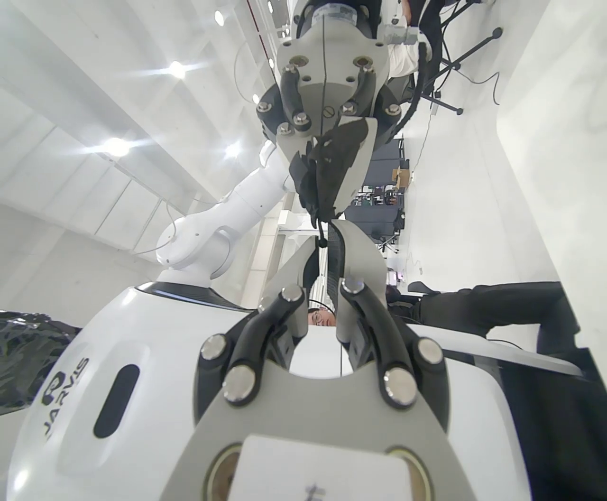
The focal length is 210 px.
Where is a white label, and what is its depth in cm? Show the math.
Location: (275, 468)
Edges: (236, 468), (407, 468)
Span in pixels = 407 - 236 = 171 px
Actual span ~ 3.7 cm
Distance from the camera = focal length * actual span / span in pixels = 210 * 3.7 / 171 = 4.5 cm
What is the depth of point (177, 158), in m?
3.696
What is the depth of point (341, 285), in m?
0.088
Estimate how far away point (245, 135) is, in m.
4.875
